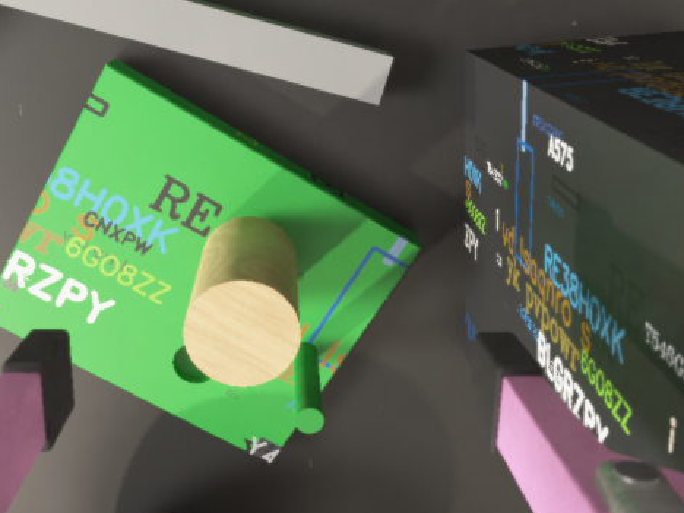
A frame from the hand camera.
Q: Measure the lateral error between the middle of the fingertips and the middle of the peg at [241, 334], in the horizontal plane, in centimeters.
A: 2.0 centimetres.
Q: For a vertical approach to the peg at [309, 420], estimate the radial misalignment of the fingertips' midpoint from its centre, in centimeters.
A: 5.0 centimetres.
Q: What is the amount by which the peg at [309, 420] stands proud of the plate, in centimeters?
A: 3.9 centimetres.
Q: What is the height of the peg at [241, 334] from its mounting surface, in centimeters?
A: 4.9 centimetres.
